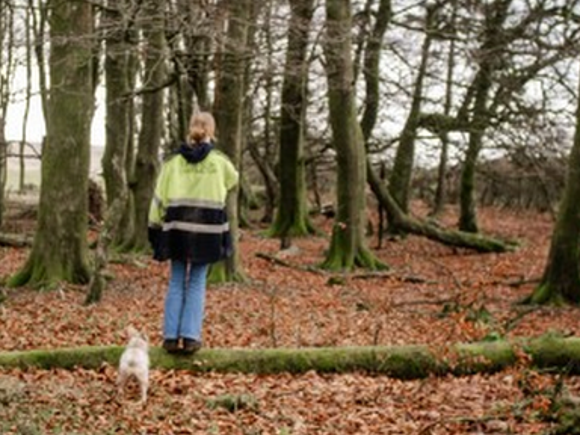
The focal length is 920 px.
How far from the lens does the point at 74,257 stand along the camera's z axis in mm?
13716

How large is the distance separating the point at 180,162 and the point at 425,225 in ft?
52.0

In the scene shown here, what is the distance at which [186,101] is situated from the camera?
23888mm

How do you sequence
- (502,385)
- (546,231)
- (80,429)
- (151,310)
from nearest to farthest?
(80,429), (502,385), (151,310), (546,231)

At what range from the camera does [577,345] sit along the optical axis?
913 cm

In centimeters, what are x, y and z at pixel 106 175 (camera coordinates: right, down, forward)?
(-390, -88, 1932)

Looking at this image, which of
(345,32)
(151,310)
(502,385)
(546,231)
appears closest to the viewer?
(502,385)

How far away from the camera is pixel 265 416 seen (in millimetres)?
7156

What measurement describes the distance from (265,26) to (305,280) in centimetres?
485

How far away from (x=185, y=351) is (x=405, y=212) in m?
16.5

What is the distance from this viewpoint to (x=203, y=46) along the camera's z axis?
43.6 feet

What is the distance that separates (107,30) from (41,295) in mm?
3795

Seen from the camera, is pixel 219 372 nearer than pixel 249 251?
Yes

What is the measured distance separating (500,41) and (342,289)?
5.95 metres

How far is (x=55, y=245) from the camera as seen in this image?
44.4 ft

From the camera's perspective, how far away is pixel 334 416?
7.32 metres

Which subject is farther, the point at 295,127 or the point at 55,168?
the point at 295,127

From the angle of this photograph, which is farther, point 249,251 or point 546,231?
point 546,231

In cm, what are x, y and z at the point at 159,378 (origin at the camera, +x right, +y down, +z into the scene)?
(-119, 146, 826)

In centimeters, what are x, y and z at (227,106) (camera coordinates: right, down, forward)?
(-100, -173, 1445)

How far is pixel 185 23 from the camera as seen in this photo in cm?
1198

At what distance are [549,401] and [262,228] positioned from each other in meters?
21.0

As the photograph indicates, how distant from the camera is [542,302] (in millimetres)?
14004
